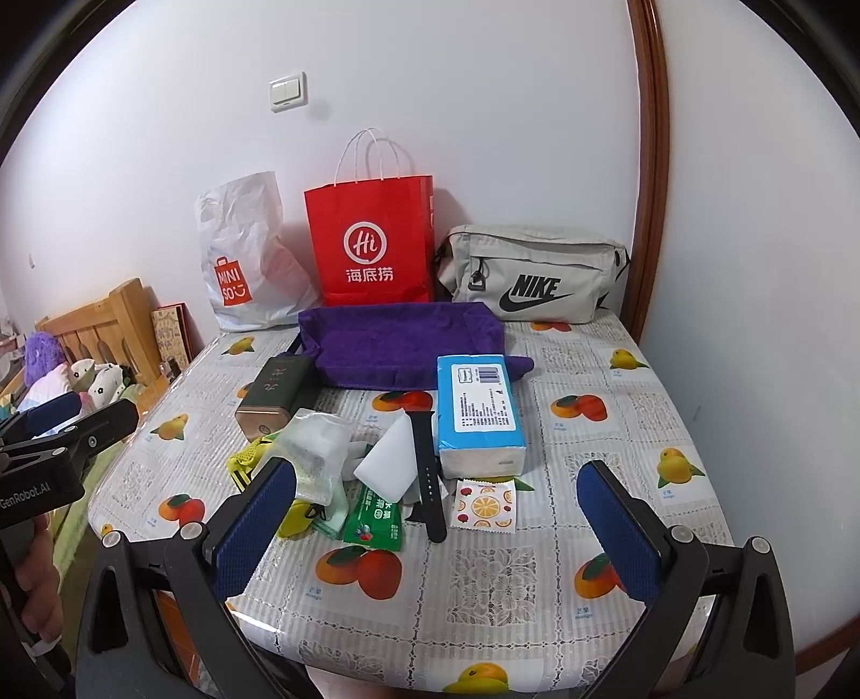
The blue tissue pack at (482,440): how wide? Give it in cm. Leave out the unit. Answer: 8.7
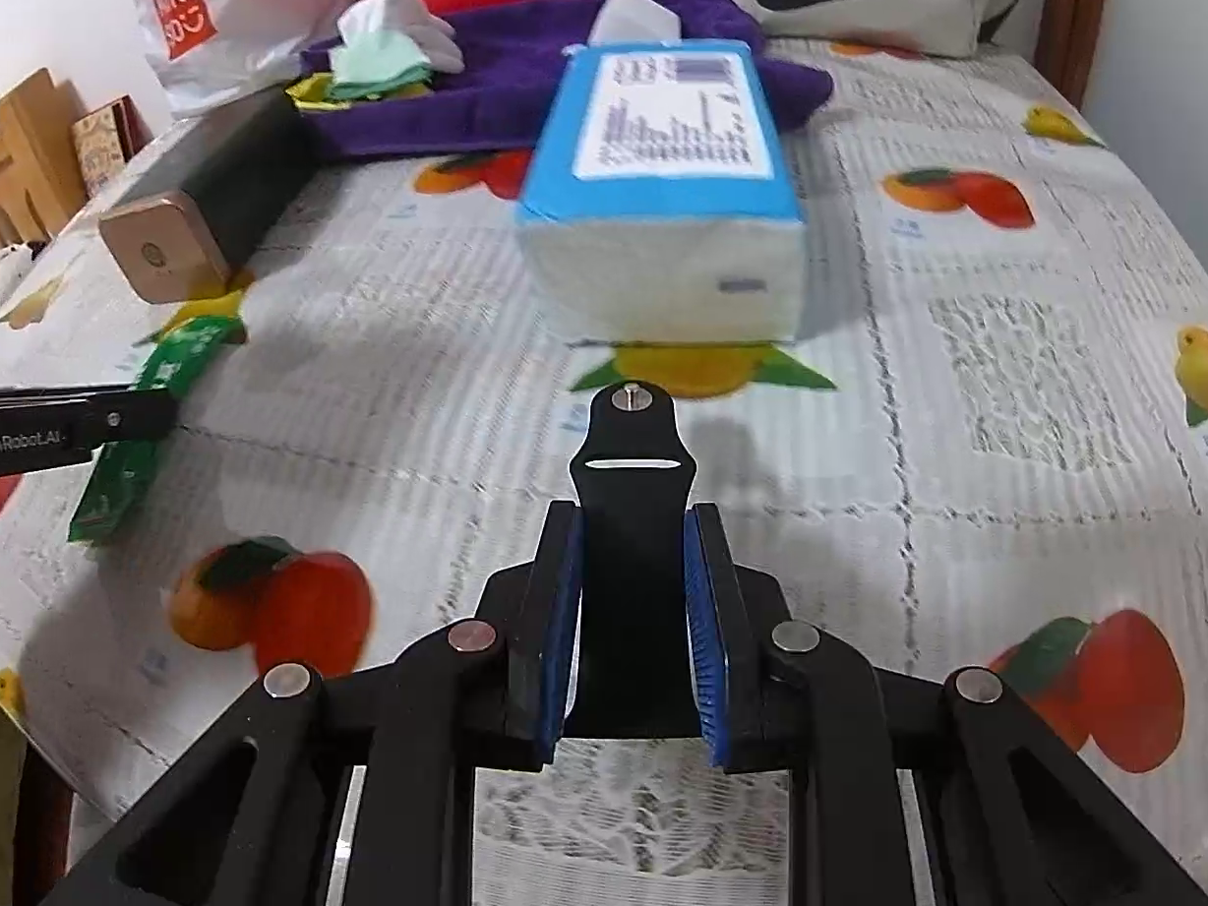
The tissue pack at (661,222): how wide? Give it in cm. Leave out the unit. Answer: 8.5
